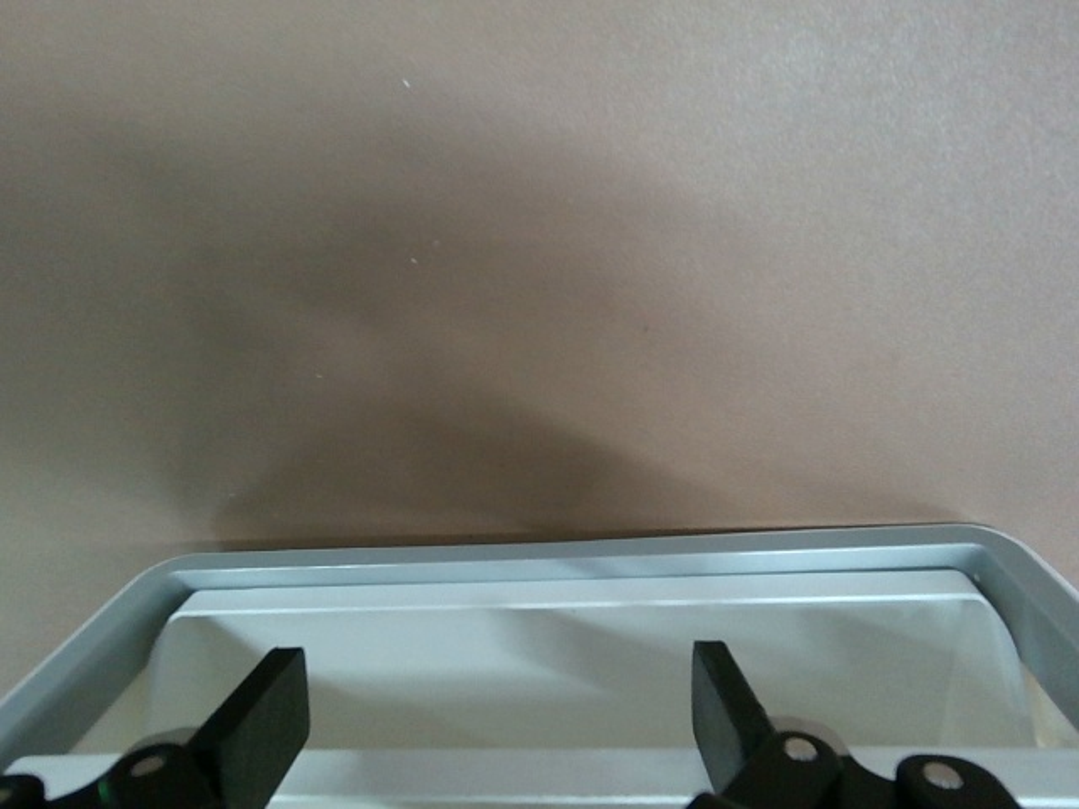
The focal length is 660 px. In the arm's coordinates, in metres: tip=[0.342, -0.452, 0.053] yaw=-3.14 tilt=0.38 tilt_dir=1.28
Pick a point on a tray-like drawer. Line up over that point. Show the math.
Tray-like drawer: pixel (572, 555)
Spot straight below the gripper: (534, 516)
Offset right in the picture ≈ 0.014 m
Offset up in the picture ≈ -0.006 m
Picture right, in the arm's axes = (cos(yaw), sin(yaw)) = (cos(-3.14), sin(-3.14)) = (-1.000, -0.002)
Picture up, in the arm's axes = (-sin(yaw), cos(yaw)) = (0.002, -1.000)
Move = offset right × picture right + offset up × picture up = 0.014 × (-1.000, -0.002) + (-0.006) × (0.002, -1.000) = (-0.014, 0.006) m
Target = tip + move = (0.342, -0.452) + (-0.014, 0.006) = (0.328, -0.446) m
Length of the move = √((-0.014)² + 0.006²) = 0.015 m
Lined up already (within 0.02 m)? 0.015 < 0.02, so yes
